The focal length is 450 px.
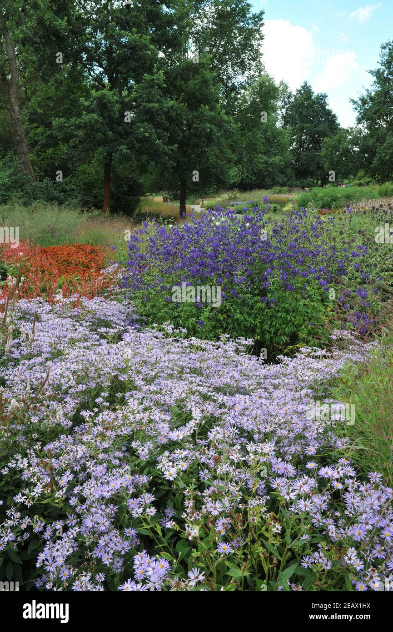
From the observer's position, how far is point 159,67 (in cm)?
1964

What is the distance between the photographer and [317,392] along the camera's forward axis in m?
3.24

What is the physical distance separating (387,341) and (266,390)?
1.45m

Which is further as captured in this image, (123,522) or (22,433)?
(22,433)

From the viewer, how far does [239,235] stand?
19.7ft

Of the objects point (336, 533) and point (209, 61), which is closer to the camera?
point (336, 533)

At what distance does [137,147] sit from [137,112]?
1.56 meters

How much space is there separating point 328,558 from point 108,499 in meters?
0.99

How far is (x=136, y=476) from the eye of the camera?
212 cm

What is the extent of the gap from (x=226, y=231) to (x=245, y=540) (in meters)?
4.71

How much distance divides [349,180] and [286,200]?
12511 millimetres

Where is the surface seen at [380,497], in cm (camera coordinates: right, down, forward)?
(78, 77, 192)

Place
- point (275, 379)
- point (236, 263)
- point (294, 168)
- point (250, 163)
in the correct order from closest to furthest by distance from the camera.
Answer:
point (275, 379) → point (236, 263) → point (250, 163) → point (294, 168)

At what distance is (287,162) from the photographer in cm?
5381

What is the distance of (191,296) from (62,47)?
18.3m

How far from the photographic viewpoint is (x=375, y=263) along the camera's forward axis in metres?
7.25

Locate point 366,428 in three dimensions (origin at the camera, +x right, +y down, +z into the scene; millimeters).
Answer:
(928, 612, 2453)

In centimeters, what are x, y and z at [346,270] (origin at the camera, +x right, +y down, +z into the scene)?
(214, -65, 642)

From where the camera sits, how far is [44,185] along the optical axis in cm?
2200

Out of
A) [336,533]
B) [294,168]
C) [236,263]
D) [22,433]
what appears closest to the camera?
[336,533]

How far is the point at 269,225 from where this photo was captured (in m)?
6.59

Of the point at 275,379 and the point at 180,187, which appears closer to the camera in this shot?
the point at 275,379

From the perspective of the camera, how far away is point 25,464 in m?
2.30
